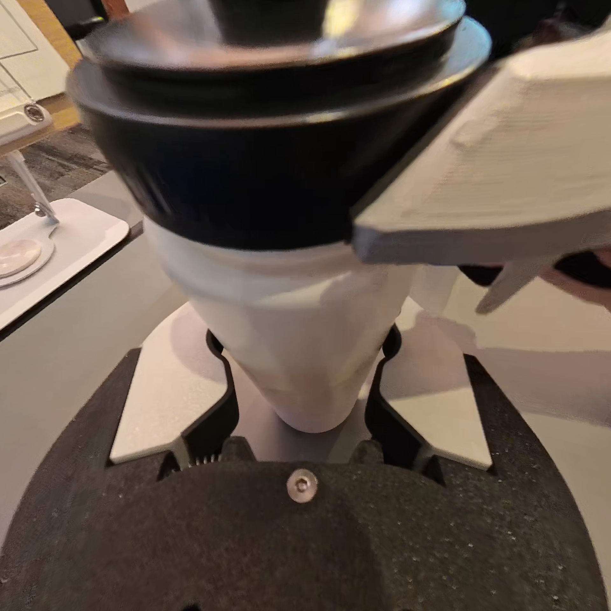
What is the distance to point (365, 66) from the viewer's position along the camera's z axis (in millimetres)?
29

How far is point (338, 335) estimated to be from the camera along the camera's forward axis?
65mm

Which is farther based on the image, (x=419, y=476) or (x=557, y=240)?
(x=419, y=476)

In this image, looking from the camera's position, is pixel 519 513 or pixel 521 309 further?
pixel 521 309

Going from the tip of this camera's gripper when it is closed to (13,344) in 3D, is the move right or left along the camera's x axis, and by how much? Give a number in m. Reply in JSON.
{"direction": "left", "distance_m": 0.285}

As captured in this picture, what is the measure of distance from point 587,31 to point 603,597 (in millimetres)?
134

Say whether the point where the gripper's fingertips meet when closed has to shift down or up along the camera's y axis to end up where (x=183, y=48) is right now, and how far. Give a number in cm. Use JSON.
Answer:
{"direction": "up", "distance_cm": 2.3}

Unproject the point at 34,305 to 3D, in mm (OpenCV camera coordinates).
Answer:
(-289, -1, 273)

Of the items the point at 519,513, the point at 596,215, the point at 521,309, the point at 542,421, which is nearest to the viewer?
the point at 596,215

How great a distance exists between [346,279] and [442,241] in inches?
0.79

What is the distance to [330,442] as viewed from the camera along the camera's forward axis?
0.628 feet

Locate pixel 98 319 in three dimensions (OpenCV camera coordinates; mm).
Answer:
(-211, 15, 262)

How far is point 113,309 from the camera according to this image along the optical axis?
26.9 cm

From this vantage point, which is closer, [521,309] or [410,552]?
[410,552]

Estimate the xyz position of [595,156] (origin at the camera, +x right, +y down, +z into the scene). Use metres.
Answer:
(0.031, -0.016, 0.027)

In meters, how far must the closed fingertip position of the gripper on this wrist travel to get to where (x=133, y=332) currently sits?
0.20

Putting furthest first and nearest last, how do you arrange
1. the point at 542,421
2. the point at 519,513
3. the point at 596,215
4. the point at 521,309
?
the point at 521,309 > the point at 542,421 > the point at 519,513 > the point at 596,215

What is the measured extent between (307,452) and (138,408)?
153 millimetres

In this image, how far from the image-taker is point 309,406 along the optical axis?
0.374ft

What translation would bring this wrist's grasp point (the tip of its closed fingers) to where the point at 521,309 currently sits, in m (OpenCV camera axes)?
(0.209, 0.012, 0.103)

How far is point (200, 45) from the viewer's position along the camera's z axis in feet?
0.10

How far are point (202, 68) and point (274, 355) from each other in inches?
2.37

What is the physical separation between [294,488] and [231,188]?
0.06 metres

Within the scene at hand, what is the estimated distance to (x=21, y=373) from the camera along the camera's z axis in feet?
0.77

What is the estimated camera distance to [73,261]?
0.31 metres

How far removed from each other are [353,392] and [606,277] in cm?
9.5

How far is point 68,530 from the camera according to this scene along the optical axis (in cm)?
4.6
